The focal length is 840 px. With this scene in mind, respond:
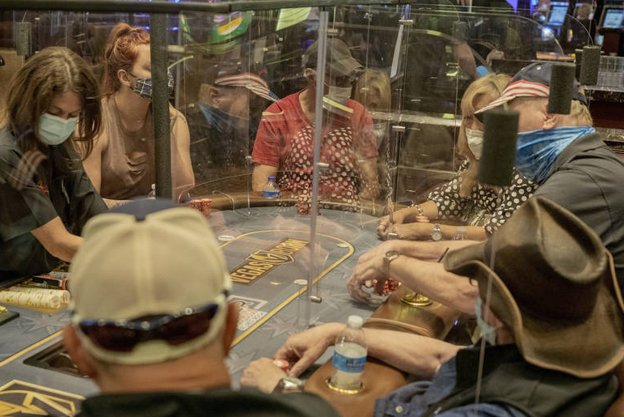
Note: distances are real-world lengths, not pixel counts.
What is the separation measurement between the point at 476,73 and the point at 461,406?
6.90 ft

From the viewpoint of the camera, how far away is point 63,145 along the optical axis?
7.46ft

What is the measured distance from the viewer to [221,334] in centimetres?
109

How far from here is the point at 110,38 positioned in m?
2.46

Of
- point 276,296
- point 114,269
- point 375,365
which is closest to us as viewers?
point 114,269

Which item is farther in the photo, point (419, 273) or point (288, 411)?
point (419, 273)

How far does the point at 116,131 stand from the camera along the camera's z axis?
8.19ft

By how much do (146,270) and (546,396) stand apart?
0.79 meters

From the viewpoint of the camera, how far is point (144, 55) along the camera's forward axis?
2.69m

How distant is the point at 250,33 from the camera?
2.47 metres

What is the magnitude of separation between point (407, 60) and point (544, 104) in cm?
99

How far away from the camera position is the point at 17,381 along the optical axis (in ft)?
5.70

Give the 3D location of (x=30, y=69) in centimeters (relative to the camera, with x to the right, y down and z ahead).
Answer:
(-74, -37, 216)

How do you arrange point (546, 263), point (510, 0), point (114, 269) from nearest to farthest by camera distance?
1. point (114, 269)
2. point (546, 263)
3. point (510, 0)

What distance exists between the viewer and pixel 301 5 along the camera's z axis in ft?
8.20

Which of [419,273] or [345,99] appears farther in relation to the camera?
[345,99]

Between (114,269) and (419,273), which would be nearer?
(114,269)

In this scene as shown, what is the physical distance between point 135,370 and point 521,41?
2876mm

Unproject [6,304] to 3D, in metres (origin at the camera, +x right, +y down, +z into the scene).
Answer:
(-0.81, 0.25, 2.17)

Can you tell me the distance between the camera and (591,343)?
151 centimetres

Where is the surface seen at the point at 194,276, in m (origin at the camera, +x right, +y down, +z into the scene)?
(-0.15, 0.08, 1.04)

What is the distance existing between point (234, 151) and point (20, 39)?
91cm

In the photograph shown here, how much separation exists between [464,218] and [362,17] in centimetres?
88
